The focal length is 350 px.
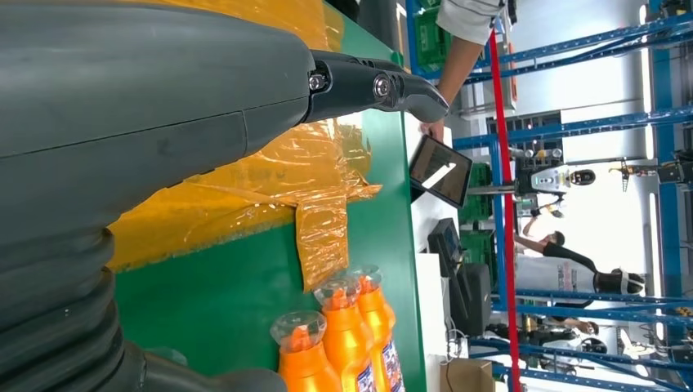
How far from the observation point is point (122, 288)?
0.26 meters
